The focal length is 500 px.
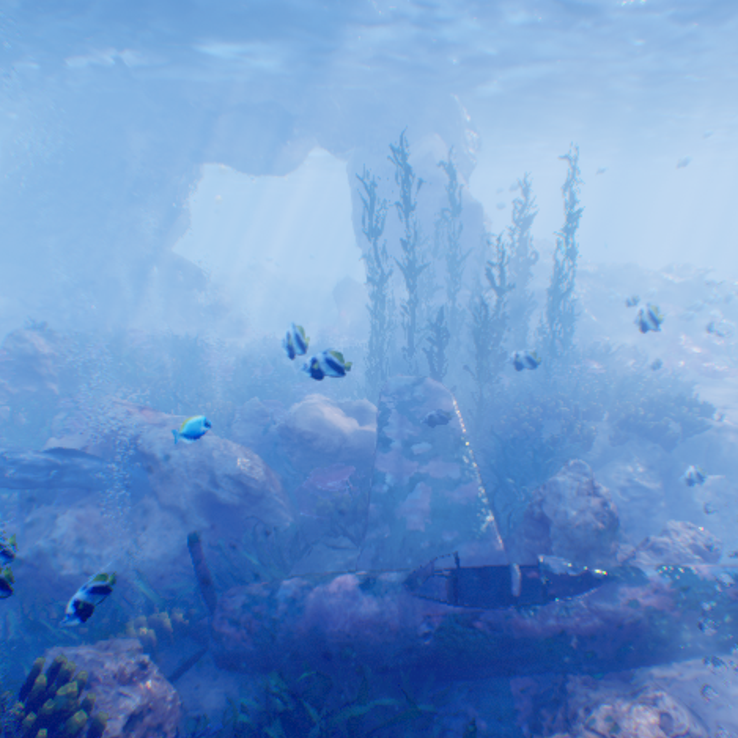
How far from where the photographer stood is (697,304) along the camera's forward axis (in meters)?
22.4

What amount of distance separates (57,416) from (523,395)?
14.9 metres

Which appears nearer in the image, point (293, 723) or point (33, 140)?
point (293, 723)

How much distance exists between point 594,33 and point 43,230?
91.2 feet

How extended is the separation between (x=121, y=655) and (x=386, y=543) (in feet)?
14.7

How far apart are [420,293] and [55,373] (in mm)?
13464

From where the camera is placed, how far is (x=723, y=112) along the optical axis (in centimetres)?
3105

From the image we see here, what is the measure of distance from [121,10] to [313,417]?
1446 centimetres

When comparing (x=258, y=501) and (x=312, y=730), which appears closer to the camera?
(x=312, y=730)

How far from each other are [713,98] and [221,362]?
95.6 feet

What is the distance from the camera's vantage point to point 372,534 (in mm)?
9244

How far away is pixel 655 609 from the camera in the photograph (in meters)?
5.84

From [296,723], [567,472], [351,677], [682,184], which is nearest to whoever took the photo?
[296,723]

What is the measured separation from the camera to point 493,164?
2073 inches

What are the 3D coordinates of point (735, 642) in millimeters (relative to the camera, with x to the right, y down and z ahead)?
(4563, 3423, 5912)

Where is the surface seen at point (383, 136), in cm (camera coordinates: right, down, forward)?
(73, -1139, 2599)

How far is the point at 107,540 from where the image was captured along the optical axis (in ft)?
32.3

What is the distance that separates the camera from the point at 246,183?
6794 cm

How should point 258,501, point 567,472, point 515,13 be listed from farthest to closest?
point 515,13, point 258,501, point 567,472

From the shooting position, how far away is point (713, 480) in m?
13.1

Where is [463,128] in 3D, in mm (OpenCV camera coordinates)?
(5047, -12618, 27768)

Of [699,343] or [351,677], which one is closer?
[351,677]

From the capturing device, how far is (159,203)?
28.8 m
